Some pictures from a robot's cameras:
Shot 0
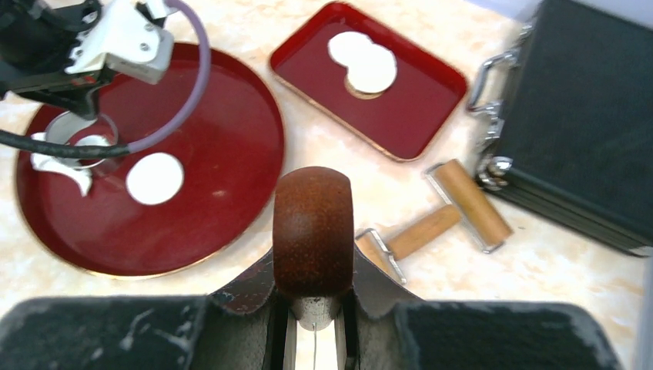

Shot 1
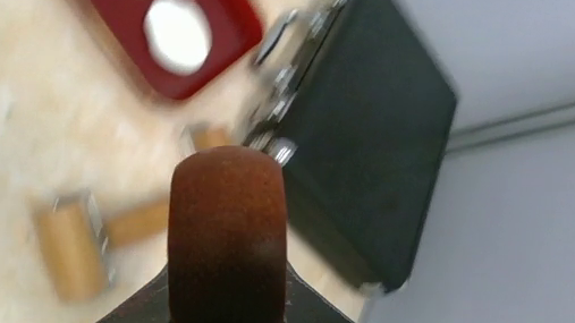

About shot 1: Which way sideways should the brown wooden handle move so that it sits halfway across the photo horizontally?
right
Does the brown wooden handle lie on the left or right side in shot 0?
right
